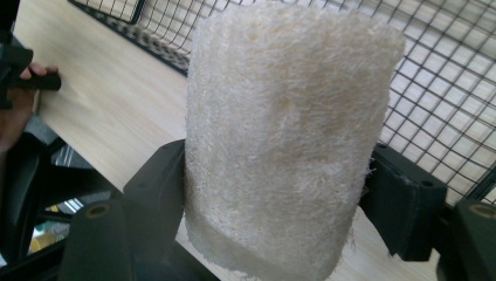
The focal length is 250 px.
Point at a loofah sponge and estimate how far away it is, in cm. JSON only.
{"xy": [294, 63], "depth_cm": 5.6}
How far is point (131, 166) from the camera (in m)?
0.316
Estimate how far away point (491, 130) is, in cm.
18.2
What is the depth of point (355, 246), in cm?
22.7
